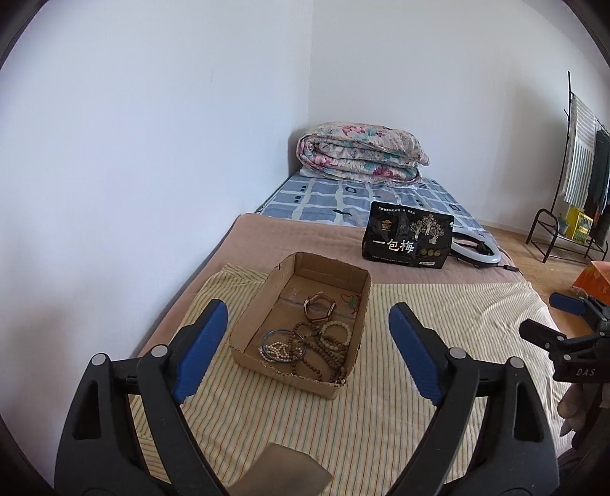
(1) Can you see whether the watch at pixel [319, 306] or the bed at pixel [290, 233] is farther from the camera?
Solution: bed
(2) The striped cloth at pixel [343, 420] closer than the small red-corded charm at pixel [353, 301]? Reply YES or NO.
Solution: YES.
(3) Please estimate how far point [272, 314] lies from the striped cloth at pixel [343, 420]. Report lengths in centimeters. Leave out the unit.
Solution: 22.6
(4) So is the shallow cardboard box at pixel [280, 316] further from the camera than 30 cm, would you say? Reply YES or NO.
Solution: YES.
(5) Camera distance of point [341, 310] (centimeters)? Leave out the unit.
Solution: 43.1
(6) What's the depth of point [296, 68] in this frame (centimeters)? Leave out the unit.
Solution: 106.8
